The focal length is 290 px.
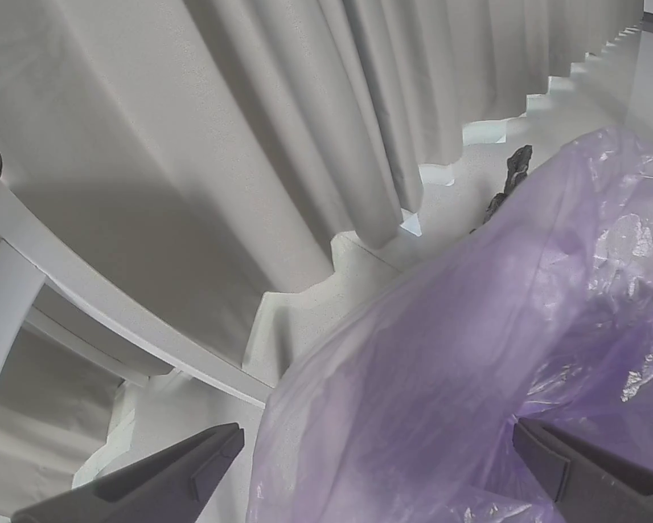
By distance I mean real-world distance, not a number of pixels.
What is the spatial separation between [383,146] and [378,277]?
0.720ft

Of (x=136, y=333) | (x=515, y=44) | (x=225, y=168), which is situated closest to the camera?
(x=136, y=333)

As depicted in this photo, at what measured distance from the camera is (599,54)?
80.1 cm

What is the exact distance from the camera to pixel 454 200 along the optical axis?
0.560 metres

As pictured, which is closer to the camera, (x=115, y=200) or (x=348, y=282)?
(x=115, y=200)

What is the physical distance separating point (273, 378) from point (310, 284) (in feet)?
0.562

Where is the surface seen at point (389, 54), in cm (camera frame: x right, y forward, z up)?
(7.6, 35.2, 28.3)

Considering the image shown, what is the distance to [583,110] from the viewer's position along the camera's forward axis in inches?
23.62

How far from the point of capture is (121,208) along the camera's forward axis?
1.020 feet

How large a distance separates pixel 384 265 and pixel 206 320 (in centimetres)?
30.7

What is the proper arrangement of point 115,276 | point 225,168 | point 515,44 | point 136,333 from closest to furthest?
point 136,333 < point 115,276 < point 225,168 < point 515,44

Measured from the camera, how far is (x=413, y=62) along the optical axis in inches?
18.22

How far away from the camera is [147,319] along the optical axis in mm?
229

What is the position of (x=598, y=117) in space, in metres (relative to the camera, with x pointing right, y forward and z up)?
(0.733, 0.563, 0.424)

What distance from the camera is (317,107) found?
0.342 m

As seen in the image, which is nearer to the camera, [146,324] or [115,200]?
[146,324]

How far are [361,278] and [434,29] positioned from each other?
464 millimetres

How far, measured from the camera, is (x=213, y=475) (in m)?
0.076

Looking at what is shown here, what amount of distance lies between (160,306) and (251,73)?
0.313m

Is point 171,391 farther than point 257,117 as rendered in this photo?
Yes

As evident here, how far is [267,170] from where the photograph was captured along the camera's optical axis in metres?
0.363

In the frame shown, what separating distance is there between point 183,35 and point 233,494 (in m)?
0.572

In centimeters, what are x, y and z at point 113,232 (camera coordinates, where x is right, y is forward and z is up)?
(-24.1, 30.2, 3.5)
